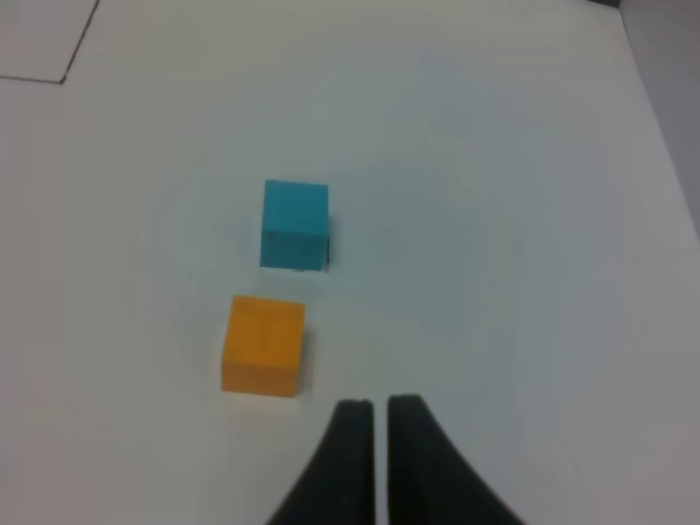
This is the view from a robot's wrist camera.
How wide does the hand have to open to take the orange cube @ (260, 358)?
0.040 meters
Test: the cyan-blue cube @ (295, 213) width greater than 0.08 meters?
no
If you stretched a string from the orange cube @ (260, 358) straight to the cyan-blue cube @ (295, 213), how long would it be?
0.098 meters
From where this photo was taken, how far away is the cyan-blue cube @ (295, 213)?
0.400 meters
